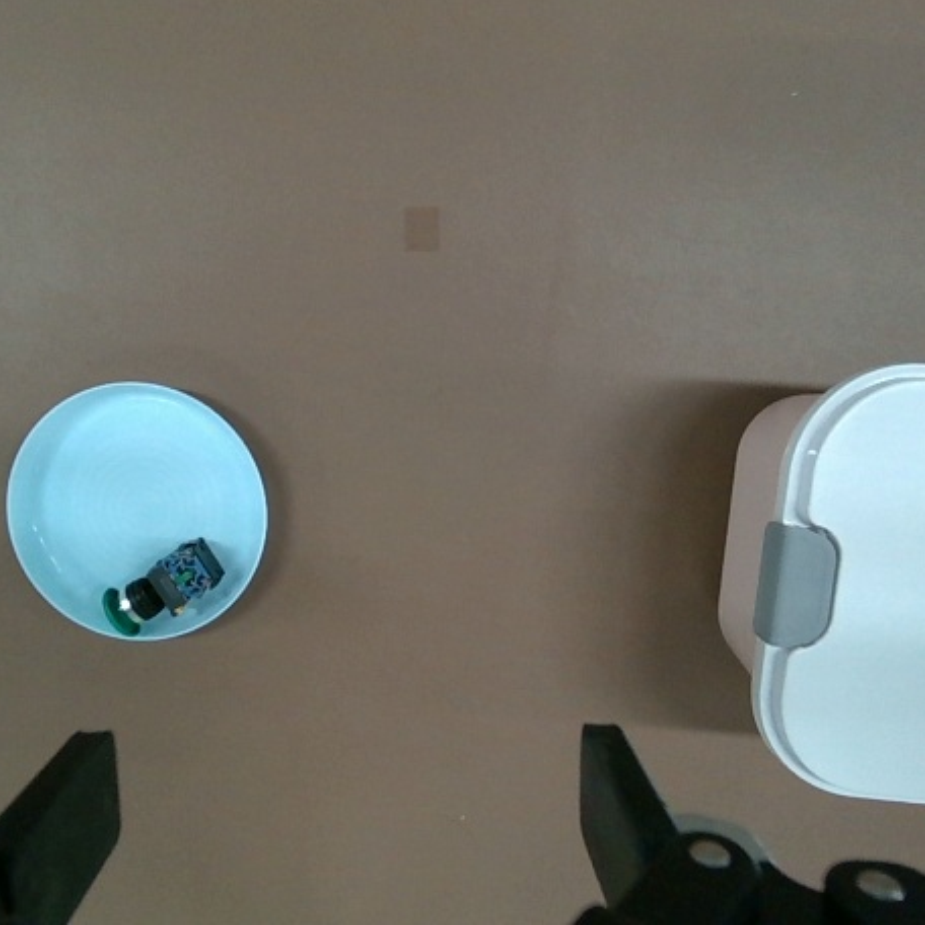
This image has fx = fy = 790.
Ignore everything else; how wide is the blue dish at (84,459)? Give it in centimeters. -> Approximately 18.6 centimeters
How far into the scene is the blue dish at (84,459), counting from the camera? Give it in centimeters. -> Approximately 56.4 centimeters
